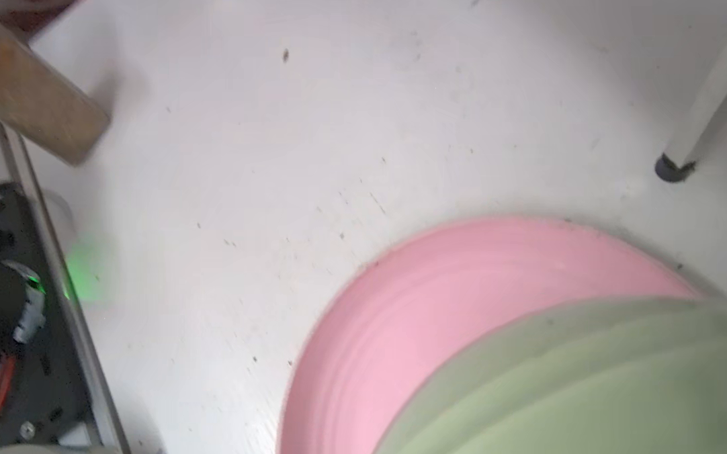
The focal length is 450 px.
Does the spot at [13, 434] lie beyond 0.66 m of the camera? no
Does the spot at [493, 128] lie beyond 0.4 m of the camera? no
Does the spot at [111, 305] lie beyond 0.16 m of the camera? yes
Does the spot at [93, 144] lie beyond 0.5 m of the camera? no
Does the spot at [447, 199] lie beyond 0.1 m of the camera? yes
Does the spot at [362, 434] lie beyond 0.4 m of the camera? no
